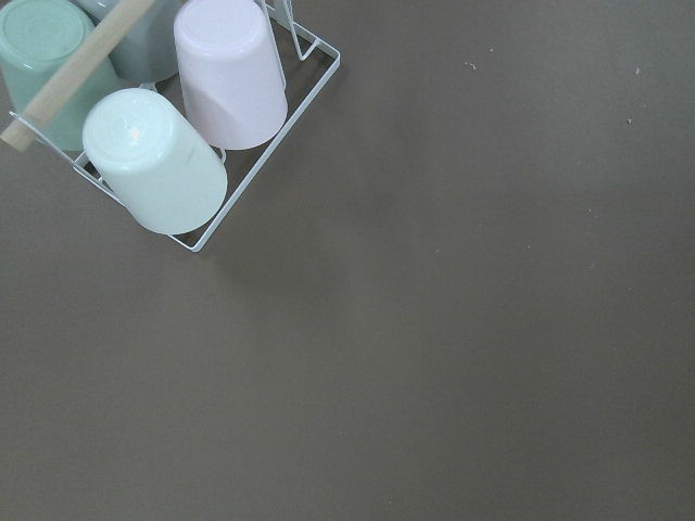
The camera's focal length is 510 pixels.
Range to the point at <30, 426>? Roughly 41.6 centimeters.
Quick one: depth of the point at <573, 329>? About 45.0 centimeters.
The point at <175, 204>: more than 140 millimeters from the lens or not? yes
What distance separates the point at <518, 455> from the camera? It's 42.9 centimeters away.
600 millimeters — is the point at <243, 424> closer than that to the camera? yes
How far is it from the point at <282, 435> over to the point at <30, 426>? About 20.8 centimeters, straight-line.
